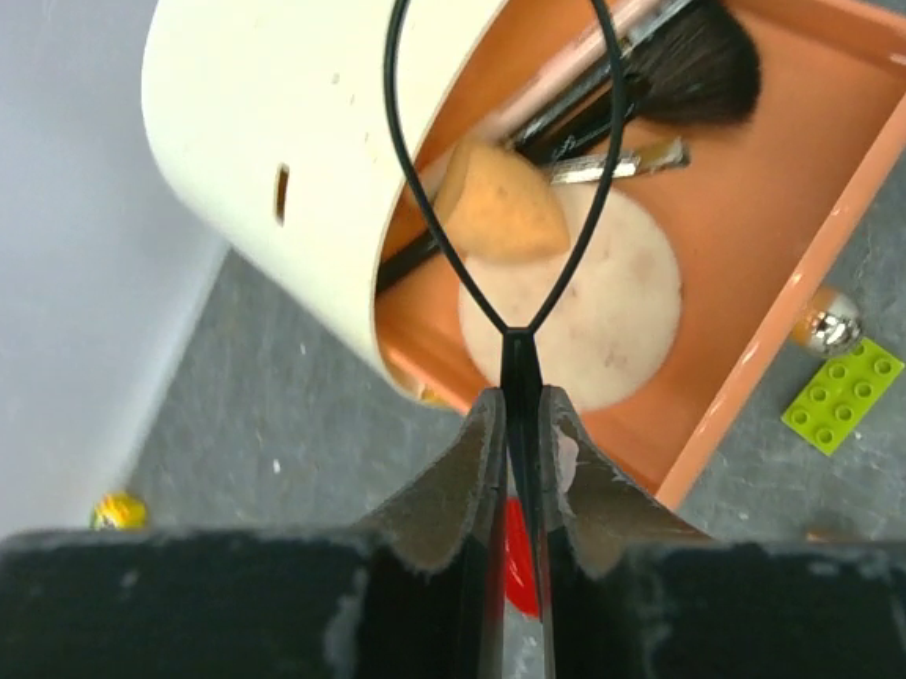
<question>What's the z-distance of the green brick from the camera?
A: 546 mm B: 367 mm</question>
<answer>B: 367 mm</answer>
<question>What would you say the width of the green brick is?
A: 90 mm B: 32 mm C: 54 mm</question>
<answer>B: 32 mm</answer>
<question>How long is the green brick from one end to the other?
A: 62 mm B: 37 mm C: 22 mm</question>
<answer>A: 62 mm</answer>
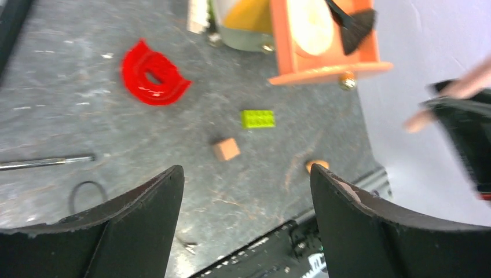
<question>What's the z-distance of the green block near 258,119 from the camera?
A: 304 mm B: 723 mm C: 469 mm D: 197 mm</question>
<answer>C: 469 mm</answer>
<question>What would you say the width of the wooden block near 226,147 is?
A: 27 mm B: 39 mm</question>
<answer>B: 39 mm</answer>
